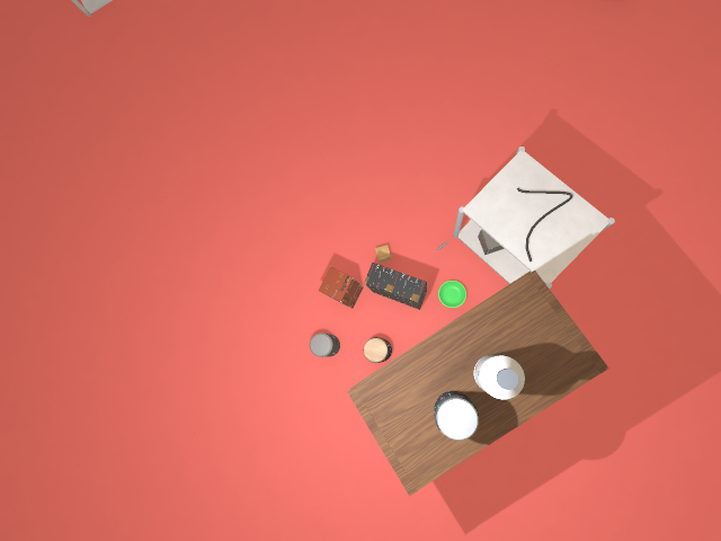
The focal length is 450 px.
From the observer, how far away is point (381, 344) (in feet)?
3.993

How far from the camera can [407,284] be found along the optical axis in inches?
46.10

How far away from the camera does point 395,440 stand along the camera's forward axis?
825mm

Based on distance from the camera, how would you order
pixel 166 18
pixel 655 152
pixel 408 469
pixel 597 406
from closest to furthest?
1. pixel 408 469
2. pixel 597 406
3. pixel 655 152
4. pixel 166 18

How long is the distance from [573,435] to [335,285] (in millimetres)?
767

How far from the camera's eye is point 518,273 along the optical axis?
51.82 inches

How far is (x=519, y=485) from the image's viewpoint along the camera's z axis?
1.230 metres

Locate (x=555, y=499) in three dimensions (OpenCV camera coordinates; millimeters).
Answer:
(523, 613, 1212)

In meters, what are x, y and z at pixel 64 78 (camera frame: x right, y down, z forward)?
(-1.101, -0.715, 1.686)

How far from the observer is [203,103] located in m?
1.581

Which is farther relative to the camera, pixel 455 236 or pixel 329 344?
pixel 455 236

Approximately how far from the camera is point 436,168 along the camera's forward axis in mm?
1418

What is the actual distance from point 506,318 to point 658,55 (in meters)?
1.119

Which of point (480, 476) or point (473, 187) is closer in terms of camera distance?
point (480, 476)

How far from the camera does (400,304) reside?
4.466ft

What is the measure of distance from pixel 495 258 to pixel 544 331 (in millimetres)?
538

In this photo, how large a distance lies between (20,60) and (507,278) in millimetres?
1958
